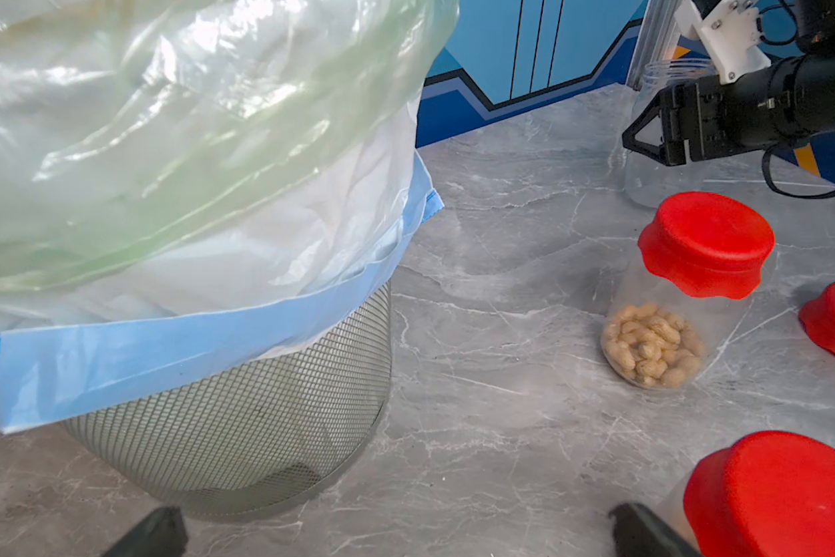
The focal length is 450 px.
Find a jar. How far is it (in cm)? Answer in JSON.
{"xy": [693, 272], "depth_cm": 27.7}
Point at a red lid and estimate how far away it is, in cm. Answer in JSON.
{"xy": [796, 520], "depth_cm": 17.0}
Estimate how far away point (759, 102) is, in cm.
35.5
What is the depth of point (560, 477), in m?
0.31
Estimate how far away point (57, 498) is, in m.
0.31
